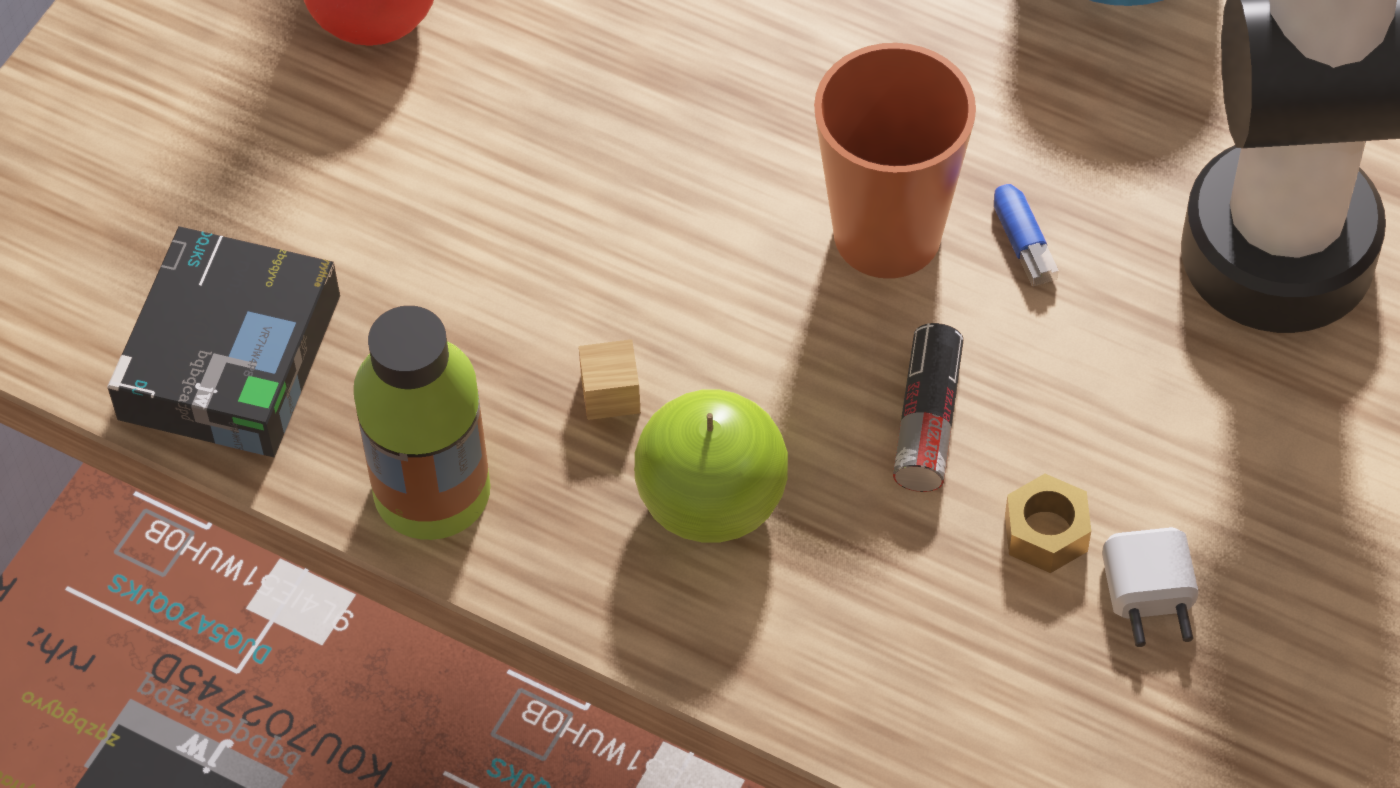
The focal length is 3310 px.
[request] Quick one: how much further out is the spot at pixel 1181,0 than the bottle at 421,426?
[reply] approximately 0.21 meters
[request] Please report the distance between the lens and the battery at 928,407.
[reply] approximately 1.35 meters
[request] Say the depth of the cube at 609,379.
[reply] approximately 1.36 meters
